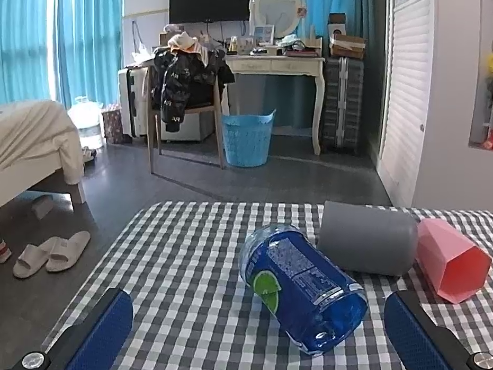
Out of the pink hexagonal cup and the white wardrobe, closest to the camera is the pink hexagonal cup.
The blue-labelled plastic bottle is approximately 6 centimeters in width.
Going straight from the white wardrobe @ [409, 12] to the blue-labelled plastic bottle @ [317, 304] covers 162 centimeters.
